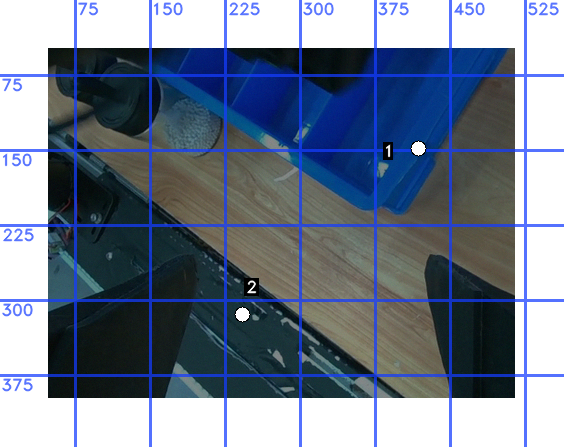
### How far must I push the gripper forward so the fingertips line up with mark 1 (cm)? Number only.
11.6

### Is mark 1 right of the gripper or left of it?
right

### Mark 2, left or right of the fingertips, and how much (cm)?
left by 7.8

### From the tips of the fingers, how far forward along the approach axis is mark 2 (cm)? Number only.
9.8

